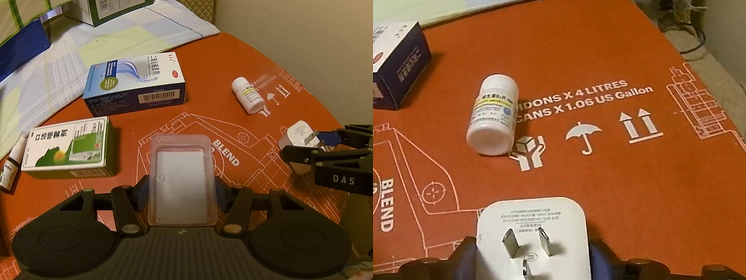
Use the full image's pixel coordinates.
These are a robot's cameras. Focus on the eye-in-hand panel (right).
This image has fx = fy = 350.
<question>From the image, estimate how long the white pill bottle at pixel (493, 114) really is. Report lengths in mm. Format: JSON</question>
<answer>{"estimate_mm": 54}</answer>
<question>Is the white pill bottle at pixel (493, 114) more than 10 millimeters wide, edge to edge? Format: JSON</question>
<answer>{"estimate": true}</answer>
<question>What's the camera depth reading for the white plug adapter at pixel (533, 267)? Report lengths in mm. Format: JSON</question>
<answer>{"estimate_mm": 129}</answer>
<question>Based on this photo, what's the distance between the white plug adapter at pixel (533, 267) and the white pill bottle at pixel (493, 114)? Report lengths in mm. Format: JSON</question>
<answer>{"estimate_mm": 101}</answer>
